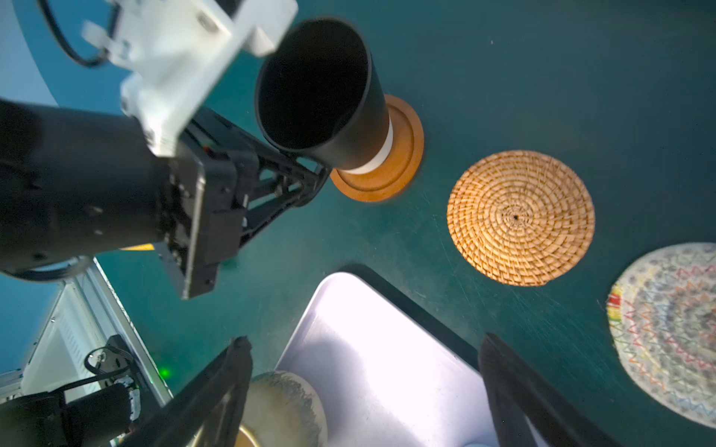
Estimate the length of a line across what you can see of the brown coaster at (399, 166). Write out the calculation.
Physical size ≈ 10.3 cm
Edges: (356, 200), (415, 112)
Size in pixels = √((415 − 356)² + (200 − 112)²) = 106 px
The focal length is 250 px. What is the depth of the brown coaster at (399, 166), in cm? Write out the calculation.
Depth = focal length × physical size / size in pixels = 250 × 10.3 / 106 = 24.3 cm
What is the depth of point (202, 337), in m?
0.336
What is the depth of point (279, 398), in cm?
21.1
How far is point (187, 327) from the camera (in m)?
0.350
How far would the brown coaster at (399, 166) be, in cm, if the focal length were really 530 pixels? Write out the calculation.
Depth = focal length × physical size / size in pixels = 530 × 10.3 / 106 = 51.5 cm
